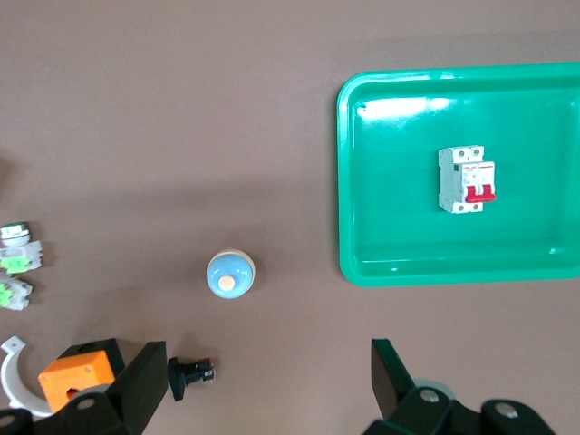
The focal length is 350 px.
How far in front of the end effector tip, along its axis, is the breaker at <468, 188> in millimeters?

About 232 mm, forward only.

The breaker at <468, 188> is the target. How far do I shift sideways and vertically to align in millimeters?

Move the gripper 209 mm right and 68 mm up.

How far do the fingertips need to slide left or right to match up with the green tray at <397, 117> in millimeters?

Something like 145 mm right.

My hand camera: how far up or down to the green tray at <397, 117> from my aim in millimeters?

Around 154 mm up, I think.

distance camera the green tray at <397, 117>
Answer in millimeters.

Somewhere near 438 mm.

